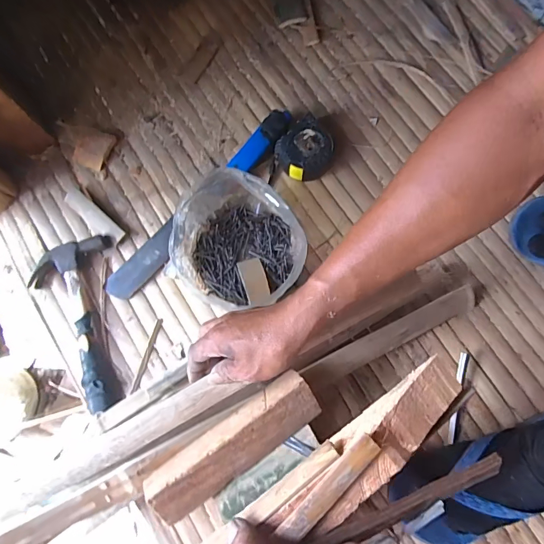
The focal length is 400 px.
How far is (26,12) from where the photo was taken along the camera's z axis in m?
0.70

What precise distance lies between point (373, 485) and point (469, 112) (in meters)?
0.31

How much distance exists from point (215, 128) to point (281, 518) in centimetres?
53.3

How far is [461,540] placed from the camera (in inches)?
18.57

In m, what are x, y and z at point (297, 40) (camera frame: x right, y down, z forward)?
(0.041, -0.382, 0.654)

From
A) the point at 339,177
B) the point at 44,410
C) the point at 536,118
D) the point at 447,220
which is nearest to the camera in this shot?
the point at 536,118

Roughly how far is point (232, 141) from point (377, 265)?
388 millimetres

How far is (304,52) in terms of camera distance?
65.4 cm

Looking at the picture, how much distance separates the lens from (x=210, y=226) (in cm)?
57.1

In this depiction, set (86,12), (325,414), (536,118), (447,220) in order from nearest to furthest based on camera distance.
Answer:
1. (536,118)
2. (447,220)
3. (325,414)
4. (86,12)

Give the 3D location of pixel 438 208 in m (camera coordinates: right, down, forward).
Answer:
(0.120, -0.046, 0.287)

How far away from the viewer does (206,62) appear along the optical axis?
0.65 meters

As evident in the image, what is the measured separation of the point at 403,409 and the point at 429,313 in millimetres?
187

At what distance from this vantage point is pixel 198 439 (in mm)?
435

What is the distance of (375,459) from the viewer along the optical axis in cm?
34.3

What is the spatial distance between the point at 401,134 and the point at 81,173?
496mm

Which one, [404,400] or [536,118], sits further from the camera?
[404,400]

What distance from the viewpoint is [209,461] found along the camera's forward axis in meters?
0.41

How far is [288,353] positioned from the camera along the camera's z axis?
1.134 feet

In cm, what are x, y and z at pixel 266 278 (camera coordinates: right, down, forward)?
(-0.7, 0.8, 53.1)

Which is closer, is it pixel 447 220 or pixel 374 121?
pixel 447 220

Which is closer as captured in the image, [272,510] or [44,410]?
[272,510]

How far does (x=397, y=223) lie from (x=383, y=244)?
0.063 feet
